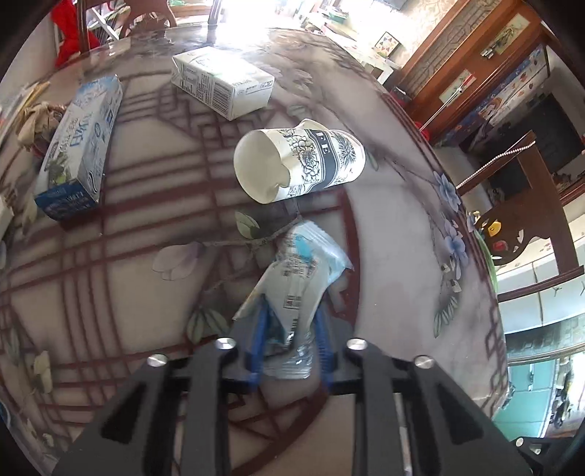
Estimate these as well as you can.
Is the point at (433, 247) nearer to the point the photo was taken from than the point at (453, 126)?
Yes
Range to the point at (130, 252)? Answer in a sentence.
It's about 11.9 cm away.
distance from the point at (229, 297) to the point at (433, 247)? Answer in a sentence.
I'd say 20.6 cm.
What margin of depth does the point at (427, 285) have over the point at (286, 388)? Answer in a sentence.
It's 6.6 cm farther away.
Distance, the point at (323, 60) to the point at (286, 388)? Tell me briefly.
About 46.2 cm.
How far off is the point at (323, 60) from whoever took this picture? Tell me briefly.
Approximately 29.8 cm.
